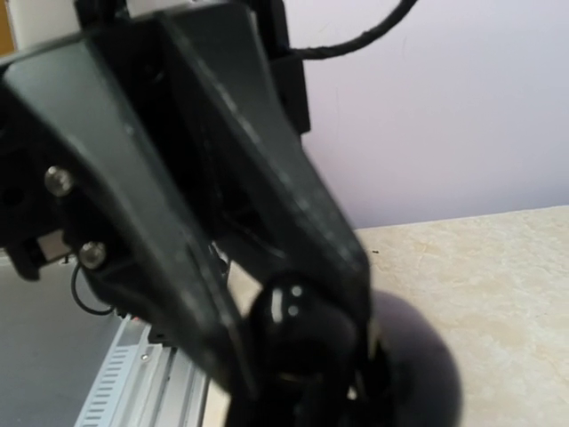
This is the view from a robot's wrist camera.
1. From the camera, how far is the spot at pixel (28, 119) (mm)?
82 mm.
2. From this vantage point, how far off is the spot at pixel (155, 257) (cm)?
6.1 cm.
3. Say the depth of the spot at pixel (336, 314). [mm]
60 mm.
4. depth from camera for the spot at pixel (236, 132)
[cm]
7.4 cm.
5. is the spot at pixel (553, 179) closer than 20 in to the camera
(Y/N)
N.
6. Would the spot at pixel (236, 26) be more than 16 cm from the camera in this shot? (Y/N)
N.
